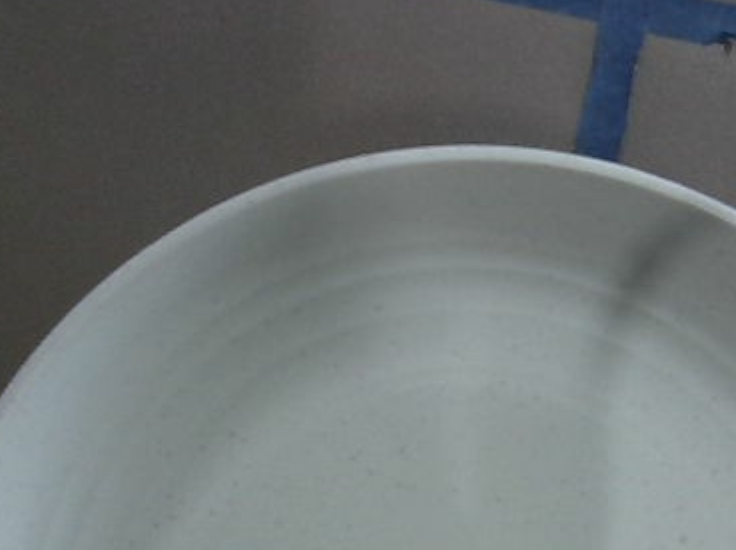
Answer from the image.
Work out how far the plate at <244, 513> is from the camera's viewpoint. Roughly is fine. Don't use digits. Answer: One hundred eighty-six millimetres
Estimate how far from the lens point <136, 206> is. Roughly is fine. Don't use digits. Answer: One hundred ninety-eight millimetres
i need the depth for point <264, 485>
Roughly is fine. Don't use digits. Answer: One hundred eighty-six millimetres
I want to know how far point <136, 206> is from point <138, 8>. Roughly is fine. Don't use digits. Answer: Forty-three millimetres
